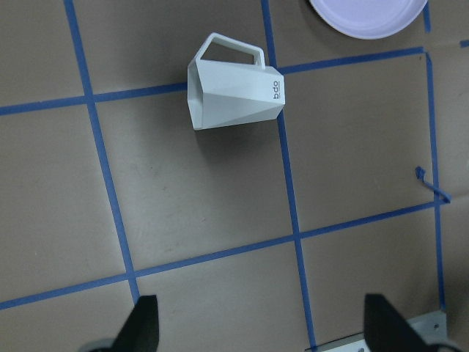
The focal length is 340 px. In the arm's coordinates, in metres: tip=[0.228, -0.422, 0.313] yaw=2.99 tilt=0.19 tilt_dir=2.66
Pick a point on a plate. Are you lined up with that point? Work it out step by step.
Plate: at (360, 18)
Where the gripper would land: (205, 182)
Gap right in the picture ~ 0.218 m
Gap up in the picture ~ 0.219 m
Picture right, in the arm's axes = (cos(yaw), sin(yaw)) = (cos(2.99), sin(2.99)) = (-0.989, 0.151)
Picture up, in the arm's axes = (-sin(yaw), cos(yaw)) = (-0.151, -0.989)
Move = gap right * picture right + gap up * picture up = 0.218 * (-0.989, 0.151) + 0.219 * (-0.151, -0.989) = (-0.249, -0.184) m
Target = tip + move = (0.228, -0.422) + (-0.249, -0.184) = (-0.021, -0.606) m
Distance to move = sqrt((-0.249)**2 + (-0.184)**2) = 0.310 m
Lined up (within 0.02 m)? 0.310 >= 0.02, so no
